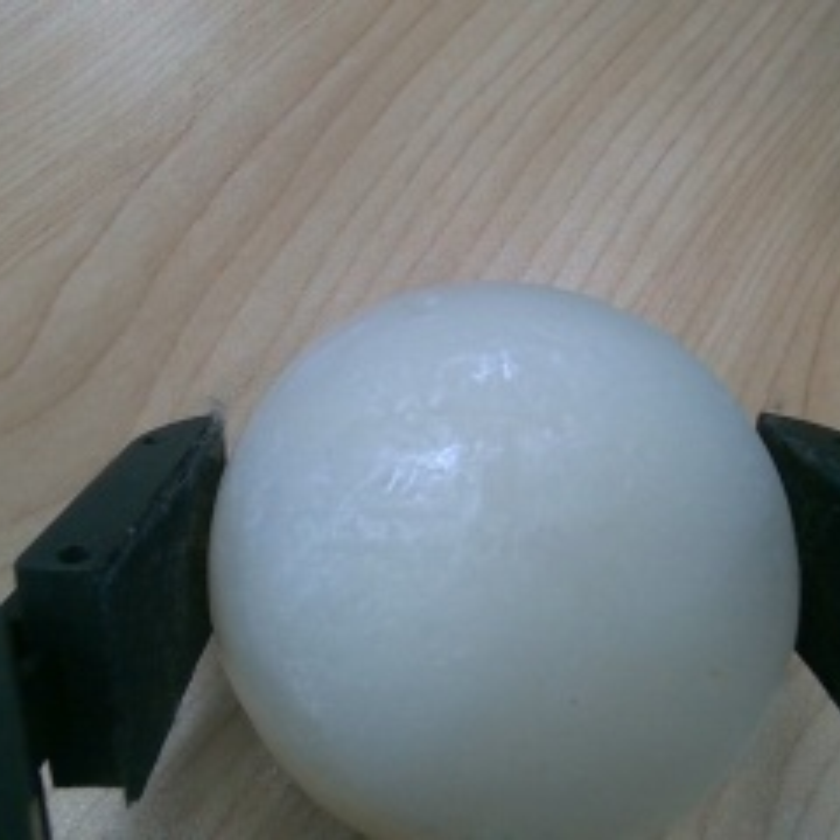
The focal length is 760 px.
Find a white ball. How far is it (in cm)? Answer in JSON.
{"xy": [505, 554], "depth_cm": 6.6}
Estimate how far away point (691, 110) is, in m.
0.149
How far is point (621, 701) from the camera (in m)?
0.065
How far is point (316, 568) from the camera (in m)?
0.069
